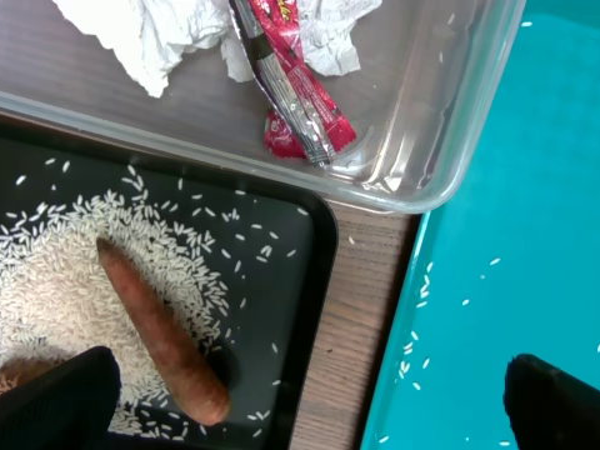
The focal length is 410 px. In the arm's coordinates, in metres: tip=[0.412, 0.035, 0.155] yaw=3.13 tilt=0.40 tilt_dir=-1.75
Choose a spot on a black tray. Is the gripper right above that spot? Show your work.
Black tray: at (286, 275)
Spot straight below the gripper: (295, 264)
Gap right in the picture ≈ -0.006 m
Gap up in the picture ≈ -0.008 m
Picture right, in the arm's axes = (cos(yaw), sin(yaw)) = (cos(3.13), sin(3.13)) = (-1.000, 0.012)
Picture up, in the arm's axes = (-sin(yaw), cos(yaw)) = (-0.012, -1.000)
Move = gap right × picture right + gap up × picture up = -0.006 × (-1.000, 0.012) + (-0.008) × (-0.012, -1.000) = (0.006, 0.008) m
Target = tip + move = (0.412, 0.035) + (0.006, 0.008) = (0.418, 0.043) m
Distance to move = √(0.006² + 0.008²) = 0.010 m
Lined up (within 0.02 m)? 0.010 < 0.02, so yes
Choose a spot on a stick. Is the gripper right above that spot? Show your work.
Stick: at (163, 331)
Spot straight below the gripper: (295, 264)
Gap right in the picture ≈ -0.076 m
Gap up in the picture ≈ -0.036 m
Picture right, in the arm's axes = (cos(yaw), sin(yaw)) = (cos(3.13), sin(3.13)) = (-1.000, 0.012)
Picture up, in the arm's axes = (-sin(yaw), cos(yaw)) = (-0.012, -1.000)
Move = gap right × picture right + gap up × picture up = -0.076 × (-1.000, 0.012) + (-0.036) × (-0.012, -1.000) = (0.076, 0.035) m
Target = tip + move = (0.412, 0.035) + (0.076, 0.035) = (0.488, 0.070) m
Distance to move = √(0.076² + 0.035²) = 0.084 m
Lined up (within 0.02 m)? 0.084 ≥ 0.02, so no
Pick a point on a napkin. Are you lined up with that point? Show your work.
Napkin: at (150, 30)
Spot straight below the gripper: (295, 264)
Gap right in the picture ≈ -0.073 m
Gap up in the picture ≈ 0.122 m
Picture right, in the arm's axes = (cos(yaw), sin(yaw)) = (cos(3.13), sin(3.13)) = (-1.000, 0.012)
Picture up, in the arm's axes = (-sin(yaw), cos(yaw)) = (-0.012, -1.000)
Move = gap right × picture right + gap up × picture up = -0.073 × (-1.000, 0.012) + 0.122 × (-0.012, -1.000) = (0.072, -0.123) m
Target = tip + move = (0.412, 0.035) + (0.072, -0.123) = (0.484, -0.088) m
Distance to move = √(0.072² + (-0.123)²) = 0.143 m
Lined up (within 0.02 m)? 0.143 ≥ 0.02, so no
